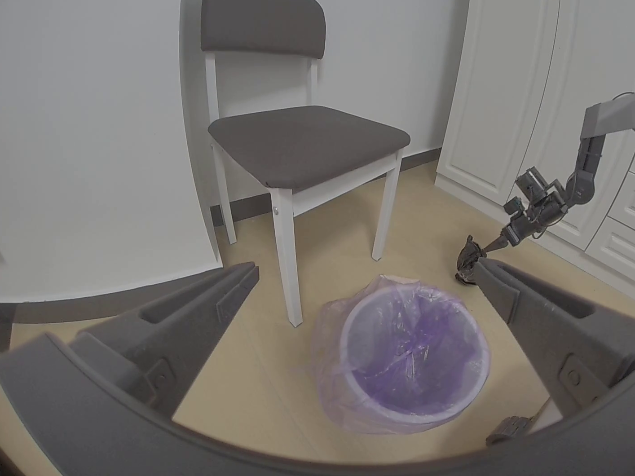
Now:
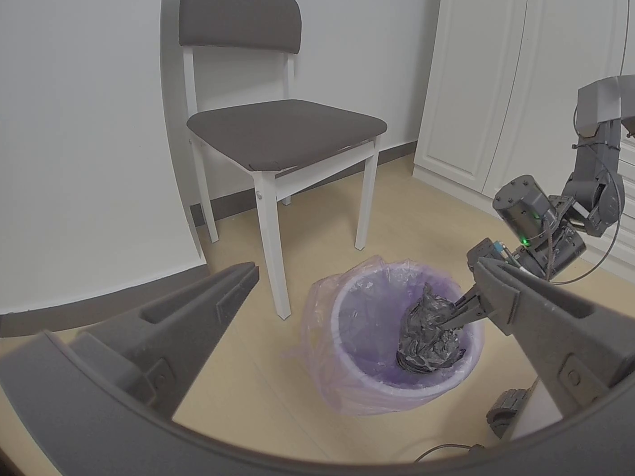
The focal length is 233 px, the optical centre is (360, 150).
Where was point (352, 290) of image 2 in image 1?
[363, 310]
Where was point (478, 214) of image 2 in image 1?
[498, 228]
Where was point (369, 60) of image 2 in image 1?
[394, 66]
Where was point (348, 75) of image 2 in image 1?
[372, 80]
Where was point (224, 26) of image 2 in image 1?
[247, 32]
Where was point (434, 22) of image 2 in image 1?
[462, 26]
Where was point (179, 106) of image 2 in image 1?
[200, 110]
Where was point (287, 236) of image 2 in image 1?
[304, 242]
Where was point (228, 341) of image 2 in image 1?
[239, 344]
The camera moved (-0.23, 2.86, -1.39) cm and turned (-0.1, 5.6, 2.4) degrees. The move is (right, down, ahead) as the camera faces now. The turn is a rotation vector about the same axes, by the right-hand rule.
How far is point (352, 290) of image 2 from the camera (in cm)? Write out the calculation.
Same point in image 1: (363, 310)
Lens distortion: too large to triangulate
Estimated depth ≈ 34.7 cm
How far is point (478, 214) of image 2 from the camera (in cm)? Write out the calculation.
Same point in image 1: (498, 228)
Lens distortion: too large to triangulate
Estimated depth ≈ 100.5 cm
